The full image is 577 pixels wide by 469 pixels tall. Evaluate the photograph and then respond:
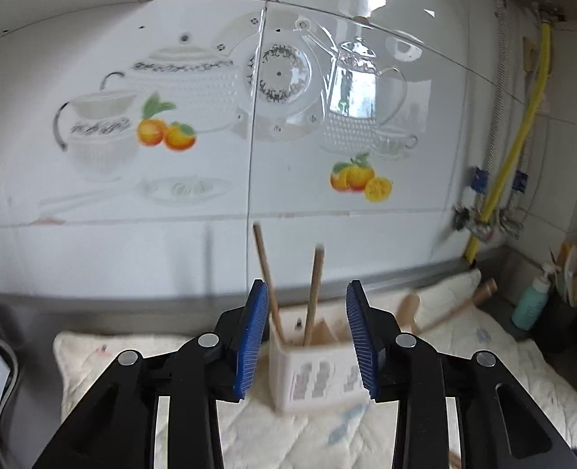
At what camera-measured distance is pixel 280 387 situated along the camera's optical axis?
274 mm

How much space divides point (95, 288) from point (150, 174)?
0.177 meters

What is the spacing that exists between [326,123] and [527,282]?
0.620 metres

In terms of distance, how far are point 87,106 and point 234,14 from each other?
0.600ft

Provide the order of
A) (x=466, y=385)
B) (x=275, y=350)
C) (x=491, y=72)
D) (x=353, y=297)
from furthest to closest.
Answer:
(x=491, y=72) → (x=275, y=350) → (x=353, y=297) → (x=466, y=385)

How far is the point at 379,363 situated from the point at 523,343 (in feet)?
1.814

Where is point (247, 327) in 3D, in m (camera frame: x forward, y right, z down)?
(0.088, -0.014, 0.031)

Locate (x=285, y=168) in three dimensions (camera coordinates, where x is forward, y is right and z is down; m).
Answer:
(0.309, -0.004, -0.075)

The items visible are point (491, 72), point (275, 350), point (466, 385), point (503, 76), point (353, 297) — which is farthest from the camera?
point (491, 72)

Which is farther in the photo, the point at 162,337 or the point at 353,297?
the point at 162,337

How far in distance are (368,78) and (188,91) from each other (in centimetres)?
21.1

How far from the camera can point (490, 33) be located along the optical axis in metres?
0.296

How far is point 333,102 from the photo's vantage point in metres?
0.290

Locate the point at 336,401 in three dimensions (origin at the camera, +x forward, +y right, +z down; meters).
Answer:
(0.303, 0.057, 0.216)

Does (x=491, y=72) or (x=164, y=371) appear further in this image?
(x=491, y=72)

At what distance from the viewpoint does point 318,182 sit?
0.329m

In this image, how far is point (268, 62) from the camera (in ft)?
0.821

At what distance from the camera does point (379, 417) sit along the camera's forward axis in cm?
29.6

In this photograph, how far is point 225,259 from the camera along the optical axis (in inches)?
13.21

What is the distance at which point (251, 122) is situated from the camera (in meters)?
0.275

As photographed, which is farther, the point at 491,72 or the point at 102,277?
the point at 491,72

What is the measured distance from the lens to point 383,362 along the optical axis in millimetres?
73

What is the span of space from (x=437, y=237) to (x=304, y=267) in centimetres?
25.8
